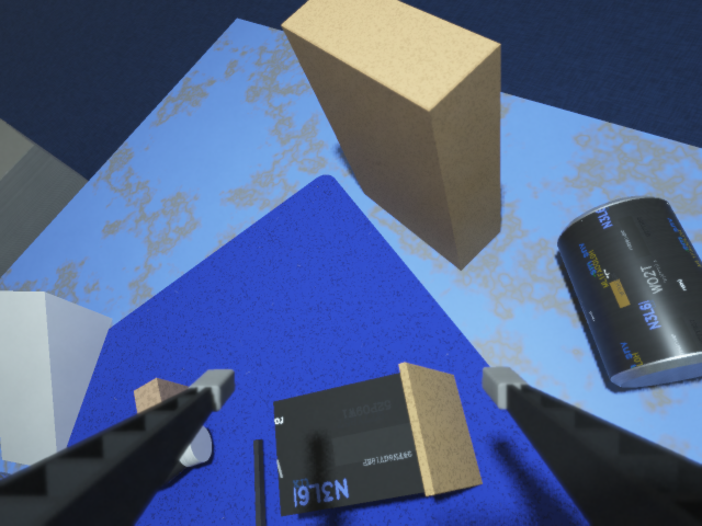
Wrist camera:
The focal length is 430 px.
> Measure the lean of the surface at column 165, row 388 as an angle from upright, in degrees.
0°
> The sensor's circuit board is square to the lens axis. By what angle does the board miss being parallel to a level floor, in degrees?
31°
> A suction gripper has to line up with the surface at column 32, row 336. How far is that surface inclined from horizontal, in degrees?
28°
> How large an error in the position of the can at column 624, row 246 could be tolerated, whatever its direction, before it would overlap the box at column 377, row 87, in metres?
0.048 m
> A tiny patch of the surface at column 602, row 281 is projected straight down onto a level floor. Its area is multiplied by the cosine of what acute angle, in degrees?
47°
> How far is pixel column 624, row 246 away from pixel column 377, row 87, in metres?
0.181 m
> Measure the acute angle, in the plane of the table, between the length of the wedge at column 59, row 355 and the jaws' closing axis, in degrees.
82°
